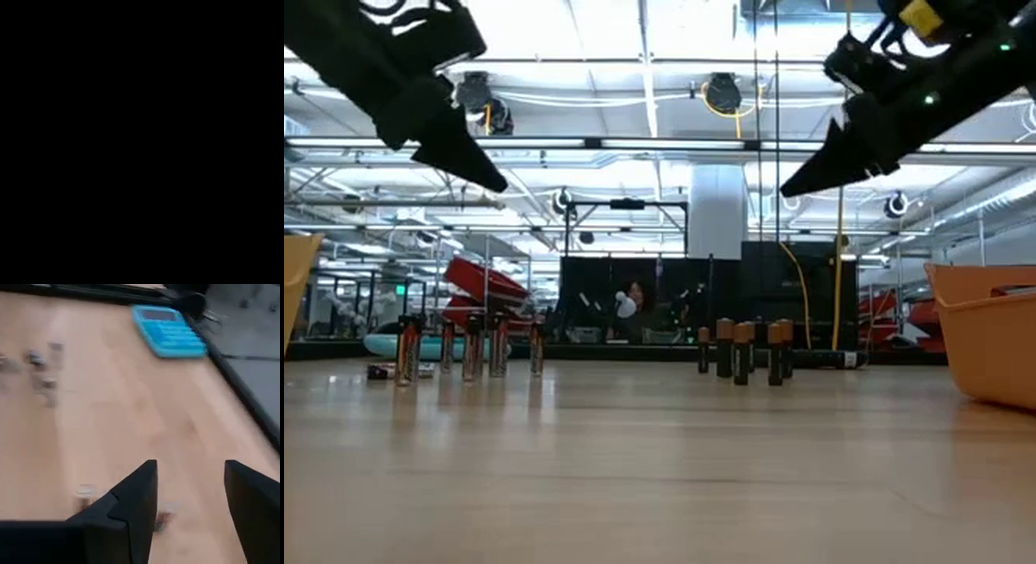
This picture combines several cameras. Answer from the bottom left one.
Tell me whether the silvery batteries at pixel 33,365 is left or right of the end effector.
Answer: left
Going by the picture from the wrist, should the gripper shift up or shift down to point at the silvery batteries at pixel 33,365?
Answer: up
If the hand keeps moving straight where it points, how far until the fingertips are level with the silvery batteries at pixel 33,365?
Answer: 216 mm
